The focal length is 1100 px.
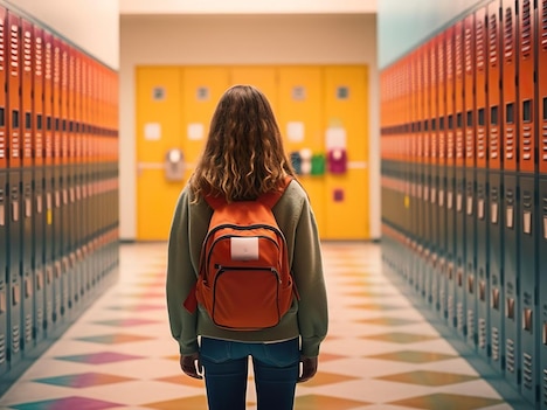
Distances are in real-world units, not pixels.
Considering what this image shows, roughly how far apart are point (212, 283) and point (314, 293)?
1.21 feet

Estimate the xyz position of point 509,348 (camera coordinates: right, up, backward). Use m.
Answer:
(1.34, -0.82, -6.29)

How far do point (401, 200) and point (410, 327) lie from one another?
7.83ft

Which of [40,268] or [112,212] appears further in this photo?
[112,212]

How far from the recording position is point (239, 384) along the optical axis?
3.50m

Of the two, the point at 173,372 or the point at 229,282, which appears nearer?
the point at 229,282

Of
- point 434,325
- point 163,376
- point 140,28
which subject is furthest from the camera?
point 140,28

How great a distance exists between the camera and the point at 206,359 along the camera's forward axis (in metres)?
3.50

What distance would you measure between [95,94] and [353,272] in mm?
4007

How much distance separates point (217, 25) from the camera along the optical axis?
1638 cm

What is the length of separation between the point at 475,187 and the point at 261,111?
3.93 meters

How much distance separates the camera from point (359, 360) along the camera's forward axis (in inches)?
299

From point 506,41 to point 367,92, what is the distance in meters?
10.5

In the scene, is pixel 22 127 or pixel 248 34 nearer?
pixel 22 127

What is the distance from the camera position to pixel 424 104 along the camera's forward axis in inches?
377

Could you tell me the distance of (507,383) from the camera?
20.7 feet

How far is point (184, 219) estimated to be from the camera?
11.7 feet

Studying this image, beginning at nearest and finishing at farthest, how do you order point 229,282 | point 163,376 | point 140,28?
point 229,282
point 163,376
point 140,28

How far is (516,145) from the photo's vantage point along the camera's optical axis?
5997mm

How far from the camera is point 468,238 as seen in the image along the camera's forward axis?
295 inches

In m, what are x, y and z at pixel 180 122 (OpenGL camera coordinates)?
(-1.40, 1.25, -16.65)

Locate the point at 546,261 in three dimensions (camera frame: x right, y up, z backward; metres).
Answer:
(1.33, -0.27, -5.40)

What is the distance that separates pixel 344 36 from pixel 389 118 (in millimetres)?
4609
